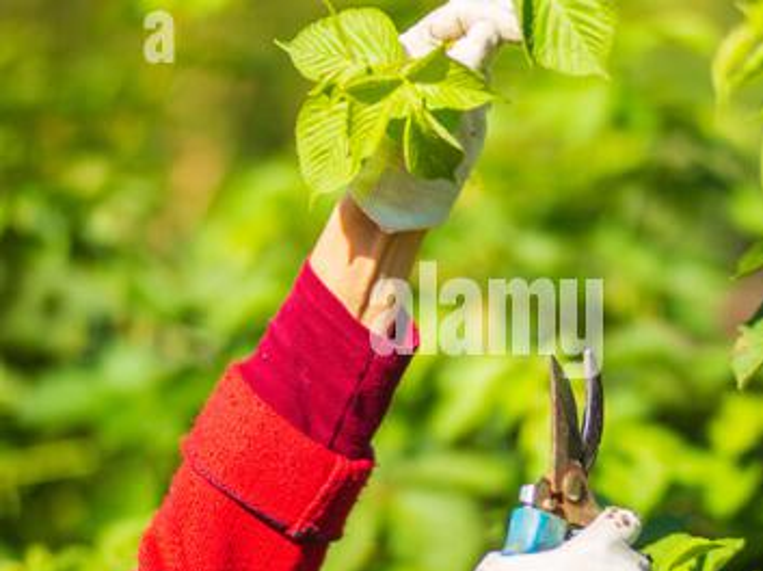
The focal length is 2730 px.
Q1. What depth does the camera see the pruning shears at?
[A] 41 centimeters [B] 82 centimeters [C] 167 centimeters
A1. [C] 167 centimeters

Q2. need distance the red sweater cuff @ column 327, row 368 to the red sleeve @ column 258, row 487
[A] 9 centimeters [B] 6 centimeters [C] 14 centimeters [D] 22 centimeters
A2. [A] 9 centimeters

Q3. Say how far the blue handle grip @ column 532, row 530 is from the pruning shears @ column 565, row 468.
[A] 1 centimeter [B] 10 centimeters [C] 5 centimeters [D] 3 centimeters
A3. [C] 5 centimeters

